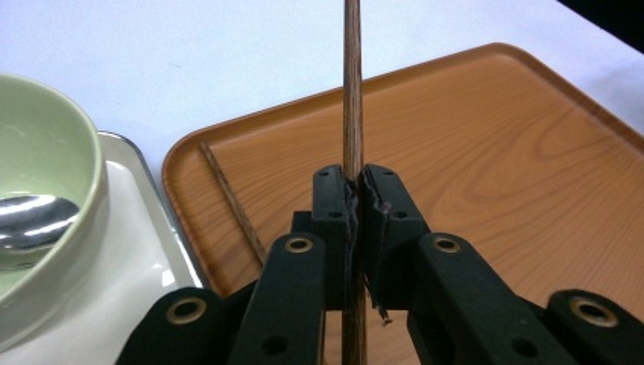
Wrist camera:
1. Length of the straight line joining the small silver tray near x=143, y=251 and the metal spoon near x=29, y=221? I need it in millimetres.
49
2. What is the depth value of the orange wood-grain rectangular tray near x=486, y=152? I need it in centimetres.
26.1
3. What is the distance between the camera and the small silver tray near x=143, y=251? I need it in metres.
0.170
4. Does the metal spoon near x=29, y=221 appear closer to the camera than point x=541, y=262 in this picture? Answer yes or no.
Yes.
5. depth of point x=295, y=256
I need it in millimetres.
69
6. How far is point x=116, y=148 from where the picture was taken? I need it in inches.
7.5
